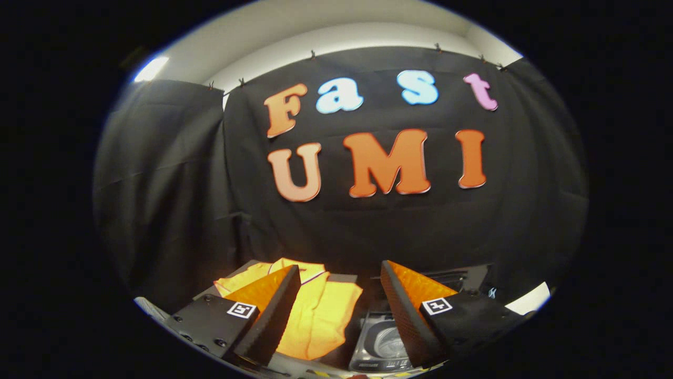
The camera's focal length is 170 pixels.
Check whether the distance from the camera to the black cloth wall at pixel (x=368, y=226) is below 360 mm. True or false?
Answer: false
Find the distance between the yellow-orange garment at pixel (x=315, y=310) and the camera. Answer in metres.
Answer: 0.334 m
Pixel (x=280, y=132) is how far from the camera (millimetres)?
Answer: 820 mm
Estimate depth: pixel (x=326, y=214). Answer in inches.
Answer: 33.5 in
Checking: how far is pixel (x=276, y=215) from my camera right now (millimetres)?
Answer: 922 mm
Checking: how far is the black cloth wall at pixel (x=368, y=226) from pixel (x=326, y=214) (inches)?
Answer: 8.8 in
